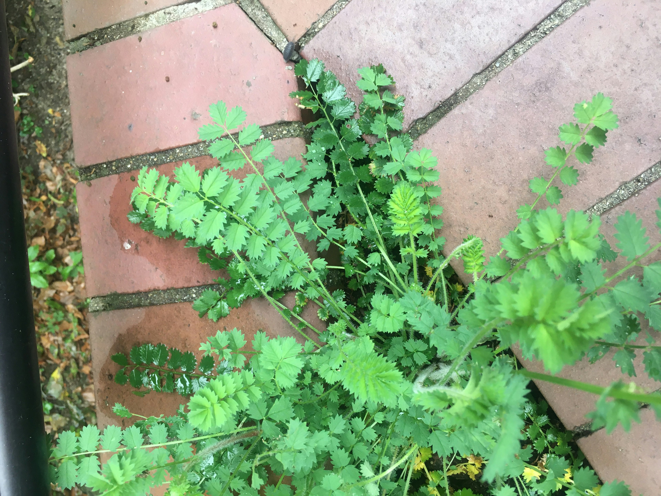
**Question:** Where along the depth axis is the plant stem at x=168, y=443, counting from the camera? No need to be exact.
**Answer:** 45 centimeters

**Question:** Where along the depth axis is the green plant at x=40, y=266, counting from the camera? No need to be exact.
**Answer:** 69 centimeters

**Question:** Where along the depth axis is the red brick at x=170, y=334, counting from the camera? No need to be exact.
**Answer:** 62 centimeters

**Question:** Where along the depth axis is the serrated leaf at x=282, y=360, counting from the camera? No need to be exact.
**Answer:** 47 centimeters

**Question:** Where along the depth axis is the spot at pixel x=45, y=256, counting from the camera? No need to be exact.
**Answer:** 70 centimeters

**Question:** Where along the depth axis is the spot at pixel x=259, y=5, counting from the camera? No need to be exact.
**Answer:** 59 centimeters

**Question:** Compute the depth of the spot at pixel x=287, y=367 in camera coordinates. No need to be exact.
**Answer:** 46 centimeters

